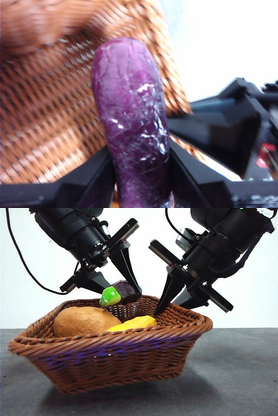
The nearer to the camera, of the spot at (28, 34) and the eggplant at (131, 108), is the eggplant at (131, 108).
Between the spot at (103, 85) and the spot at (22, 25), the more distant from the lens is the spot at (22, 25).
The z-distance from the camera to the spot at (38, 131) is 183 mm.
The Euclidean distance from the spot at (103, 85) to the eggplant at (131, 108) measures 15 mm.
